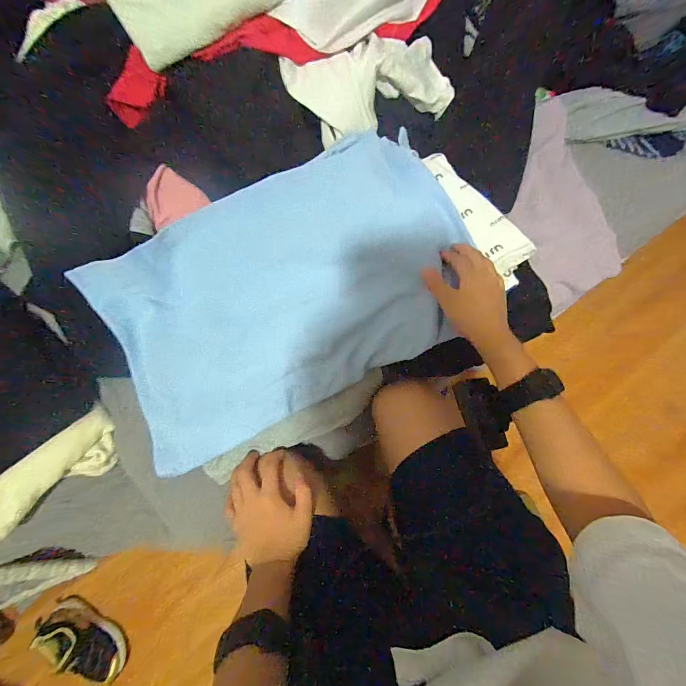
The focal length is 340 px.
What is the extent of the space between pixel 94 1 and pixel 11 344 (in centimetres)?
45.9

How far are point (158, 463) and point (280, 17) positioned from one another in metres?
0.529

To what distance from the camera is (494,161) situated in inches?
17.86

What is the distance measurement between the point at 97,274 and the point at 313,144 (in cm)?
30.6

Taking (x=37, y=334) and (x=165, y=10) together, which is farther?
(x=37, y=334)

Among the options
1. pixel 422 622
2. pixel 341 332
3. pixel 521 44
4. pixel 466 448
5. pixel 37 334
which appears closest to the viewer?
pixel 422 622

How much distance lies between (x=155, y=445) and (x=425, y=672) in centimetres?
35.3

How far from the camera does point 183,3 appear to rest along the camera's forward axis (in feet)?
1.203

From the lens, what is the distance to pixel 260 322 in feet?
1.359

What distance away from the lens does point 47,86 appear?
0.384 meters

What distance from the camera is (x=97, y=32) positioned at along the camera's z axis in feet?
1.267

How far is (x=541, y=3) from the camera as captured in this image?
1.431 ft

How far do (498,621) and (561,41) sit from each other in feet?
2.247

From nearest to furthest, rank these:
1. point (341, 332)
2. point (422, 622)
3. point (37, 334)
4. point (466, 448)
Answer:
point (422, 622) → point (466, 448) → point (341, 332) → point (37, 334)

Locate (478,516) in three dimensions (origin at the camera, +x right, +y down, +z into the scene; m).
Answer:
(0.131, 0.168, 0.326)

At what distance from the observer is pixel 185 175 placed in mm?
400

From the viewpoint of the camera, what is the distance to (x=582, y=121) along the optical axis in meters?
0.493

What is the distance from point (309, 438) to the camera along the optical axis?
427mm

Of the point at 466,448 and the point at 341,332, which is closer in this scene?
the point at 466,448

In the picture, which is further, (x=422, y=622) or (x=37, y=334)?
(x=37, y=334)

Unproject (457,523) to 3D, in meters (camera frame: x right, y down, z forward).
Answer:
(0.113, 0.179, 0.334)

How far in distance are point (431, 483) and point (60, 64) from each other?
623mm

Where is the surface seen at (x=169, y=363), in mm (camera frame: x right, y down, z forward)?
(-218, 25, 423)
